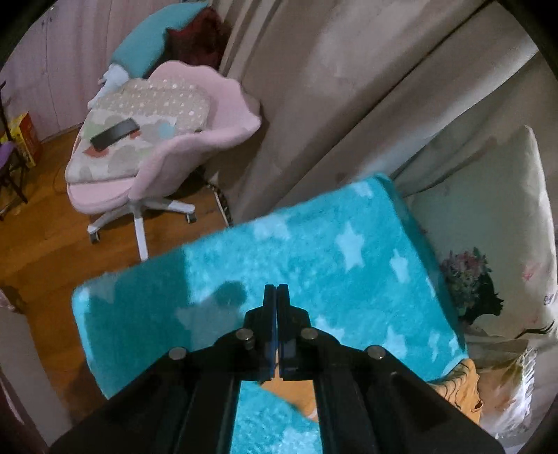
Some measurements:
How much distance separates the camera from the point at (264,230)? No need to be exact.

Approximately 21 centimetres

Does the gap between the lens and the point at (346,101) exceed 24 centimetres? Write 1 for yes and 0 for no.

1

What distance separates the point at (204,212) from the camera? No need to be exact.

Approximately 105 centimetres

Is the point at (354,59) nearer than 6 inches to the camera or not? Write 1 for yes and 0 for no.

0

